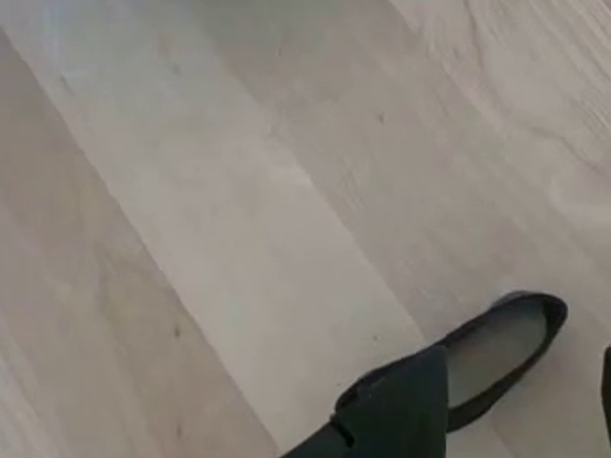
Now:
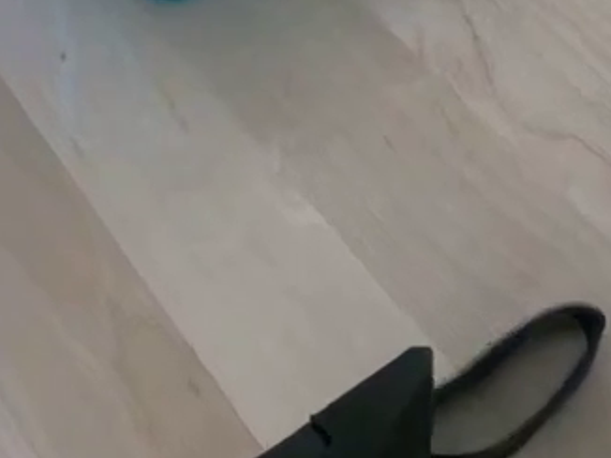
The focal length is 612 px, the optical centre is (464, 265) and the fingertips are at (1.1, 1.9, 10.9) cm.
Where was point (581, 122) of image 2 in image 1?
[565, 121]
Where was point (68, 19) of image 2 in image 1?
out of view
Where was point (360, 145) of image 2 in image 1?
[352, 115]
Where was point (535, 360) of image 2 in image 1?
[497, 335]
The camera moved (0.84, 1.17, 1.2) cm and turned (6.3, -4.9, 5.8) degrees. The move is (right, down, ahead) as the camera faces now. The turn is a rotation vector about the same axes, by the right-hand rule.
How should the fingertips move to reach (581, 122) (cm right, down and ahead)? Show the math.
Same point in image 1: (565, 121)
Lens distortion: small
With the camera's turn undone = (565, 121) rotated by (-6.3, 4.9, -5.8) degrees = (605, 177)
Shift in y = 177 - 122 = 55 px
Pixels from centre = 177 - 265 = -88 px
Depth = (focal length * move down - pixels from centre * move ahead) / shift = (612 * 1.17 - (-88) * 1.2) / 55 = (716.04 - (-105.6)) / 55 = 821.64 / 55 = 14.9 cm
Right of the camera = (x - centre x) * depth / focal length = (581 - 464) * 14.9 / 612 = 2.8 cm
Down from the camera = (y - centre y) * depth / focal length = (122 - 265) * 14.9 / 612 = -3.5 cm
Offset = (right, down, depth) - fingertips = (2.8, -3.5, 14.9) - (1.1, 1.9, 10.9) = (1.7, -5.4, 4.0) cm
If I closed now, would that point be between the fingertips? no
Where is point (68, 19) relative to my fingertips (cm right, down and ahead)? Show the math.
Same point in image 1: out of view, so can't triangulate
Estimated depth ~ 18.7 cm
Right of the camera ~ -12.3 cm
Down from the camera ~ -7.6 cm
Offset = (right, down, depth) - fingertips = (-12.3, -7.6, 18.7) - (1.1, 1.9, 10.9) = (-13.4, -9.5, 7.8) cm
If I closed now, would that point be between the fingertips? no
